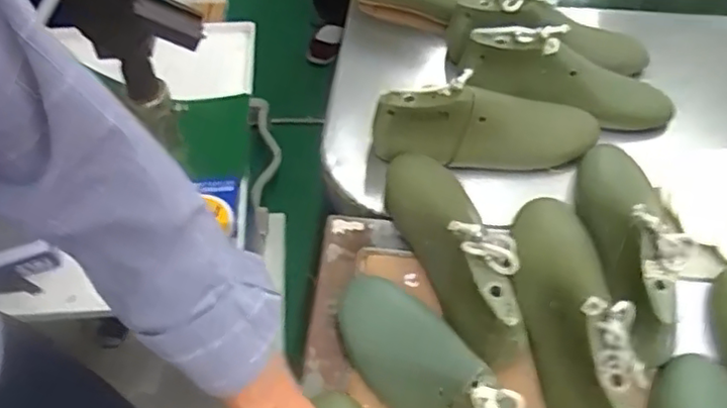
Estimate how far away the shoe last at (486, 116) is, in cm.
70.3
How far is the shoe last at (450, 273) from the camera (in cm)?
61.1
